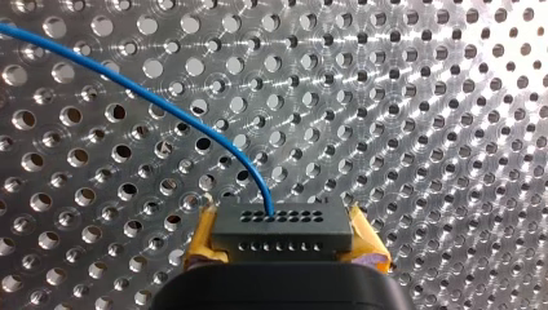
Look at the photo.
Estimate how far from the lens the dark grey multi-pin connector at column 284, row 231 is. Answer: 120 mm
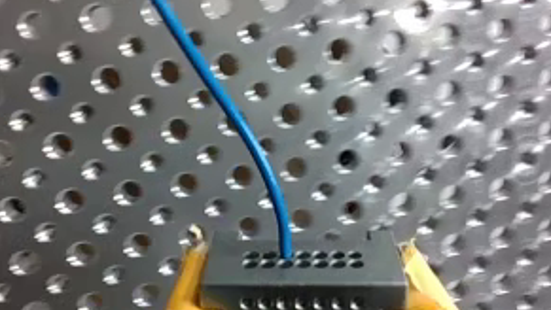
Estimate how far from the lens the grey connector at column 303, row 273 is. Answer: 121 mm
